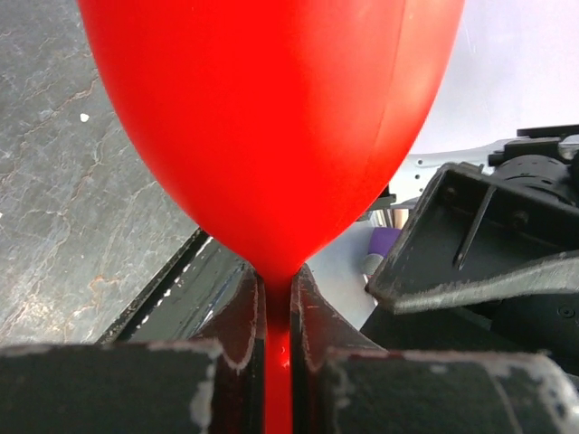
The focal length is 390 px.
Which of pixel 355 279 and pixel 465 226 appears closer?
pixel 465 226

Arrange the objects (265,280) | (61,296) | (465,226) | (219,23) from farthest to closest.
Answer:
(61,296)
(465,226)
(265,280)
(219,23)

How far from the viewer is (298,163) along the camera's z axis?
0.09 m

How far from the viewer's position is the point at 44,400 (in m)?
0.03

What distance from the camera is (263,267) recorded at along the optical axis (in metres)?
0.11

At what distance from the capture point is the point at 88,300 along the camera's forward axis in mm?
310

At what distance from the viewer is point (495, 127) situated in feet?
2.32

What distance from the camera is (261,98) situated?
0.263ft

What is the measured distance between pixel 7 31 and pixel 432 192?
0.959 ft

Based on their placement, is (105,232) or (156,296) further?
(156,296)

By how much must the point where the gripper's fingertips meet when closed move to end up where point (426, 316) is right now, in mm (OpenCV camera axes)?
(68, 28, 33)

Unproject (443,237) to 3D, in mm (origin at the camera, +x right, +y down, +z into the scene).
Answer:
(61, 8, 156)

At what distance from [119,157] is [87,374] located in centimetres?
33.7

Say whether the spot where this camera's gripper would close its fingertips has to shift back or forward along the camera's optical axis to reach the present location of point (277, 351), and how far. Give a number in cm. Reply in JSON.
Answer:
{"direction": "back", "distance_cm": 5.6}

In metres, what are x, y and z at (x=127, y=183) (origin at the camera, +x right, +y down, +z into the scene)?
(-0.143, -0.030, 0.342)

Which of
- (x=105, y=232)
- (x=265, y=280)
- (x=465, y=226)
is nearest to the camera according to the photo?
(x=265, y=280)

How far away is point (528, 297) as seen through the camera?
7.14 inches

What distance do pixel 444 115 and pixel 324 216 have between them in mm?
708

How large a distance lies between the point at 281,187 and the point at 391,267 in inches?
2.53

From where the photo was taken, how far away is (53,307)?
286 mm

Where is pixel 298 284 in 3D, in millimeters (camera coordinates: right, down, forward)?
(2, 19, 112)

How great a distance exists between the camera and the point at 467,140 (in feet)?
2.43

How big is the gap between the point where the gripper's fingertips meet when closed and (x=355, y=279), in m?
0.68

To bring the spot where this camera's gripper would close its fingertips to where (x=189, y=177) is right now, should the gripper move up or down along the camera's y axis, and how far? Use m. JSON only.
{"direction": "up", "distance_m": 0.029}

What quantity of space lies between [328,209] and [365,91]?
0.097 feet

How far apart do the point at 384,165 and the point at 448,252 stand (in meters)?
0.07

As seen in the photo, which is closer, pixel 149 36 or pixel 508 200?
pixel 149 36
